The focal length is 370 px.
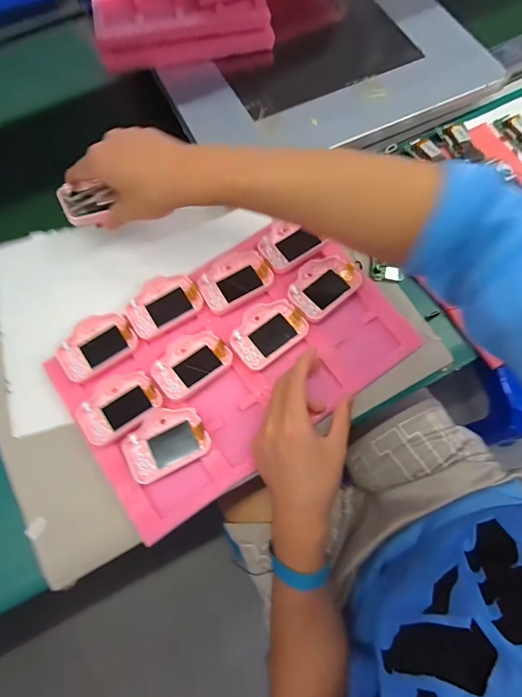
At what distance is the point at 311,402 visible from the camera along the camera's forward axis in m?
0.39

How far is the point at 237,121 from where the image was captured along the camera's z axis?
0.48m

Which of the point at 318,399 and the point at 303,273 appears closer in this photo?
the point at 318,399

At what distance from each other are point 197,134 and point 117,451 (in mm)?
399

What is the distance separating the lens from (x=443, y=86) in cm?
51.6

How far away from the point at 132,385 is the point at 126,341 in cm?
5.0

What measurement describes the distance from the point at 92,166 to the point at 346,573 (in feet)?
1.80

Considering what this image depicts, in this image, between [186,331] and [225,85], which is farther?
[225,85]

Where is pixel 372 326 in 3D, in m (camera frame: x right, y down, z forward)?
(0.126, -0.023, 0.434)

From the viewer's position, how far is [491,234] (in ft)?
0.89

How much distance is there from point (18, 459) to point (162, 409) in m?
0.16

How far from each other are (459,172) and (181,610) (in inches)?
63.49

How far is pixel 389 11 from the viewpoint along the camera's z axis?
57.1cm

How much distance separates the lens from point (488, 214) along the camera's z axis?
276mm

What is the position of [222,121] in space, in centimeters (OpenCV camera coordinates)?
(-5.1, -28.6, 48.4)

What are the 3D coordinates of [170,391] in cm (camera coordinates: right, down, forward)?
(-9.7, 4.7, 38.2)

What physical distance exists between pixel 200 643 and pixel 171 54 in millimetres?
1723

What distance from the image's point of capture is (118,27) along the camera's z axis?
1.608ft

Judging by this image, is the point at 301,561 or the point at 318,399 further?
the point at 318,399

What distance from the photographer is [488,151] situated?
0.53 m

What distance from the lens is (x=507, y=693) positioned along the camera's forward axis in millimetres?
205

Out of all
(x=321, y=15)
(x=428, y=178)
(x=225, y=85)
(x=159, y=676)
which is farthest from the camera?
(x=159, y=676)

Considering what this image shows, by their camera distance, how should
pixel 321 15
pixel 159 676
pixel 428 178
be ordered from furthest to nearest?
pixel 159 676 > pixel 321 15 > pixel 428 178
